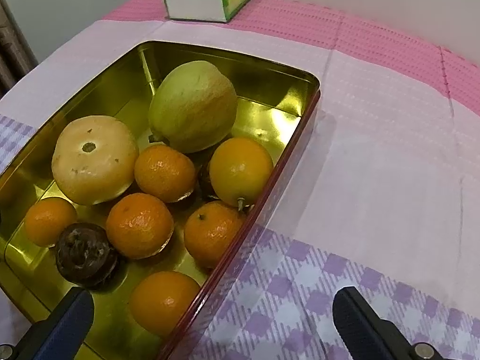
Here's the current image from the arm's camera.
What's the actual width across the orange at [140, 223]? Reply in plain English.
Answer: 1.6 inches wide.
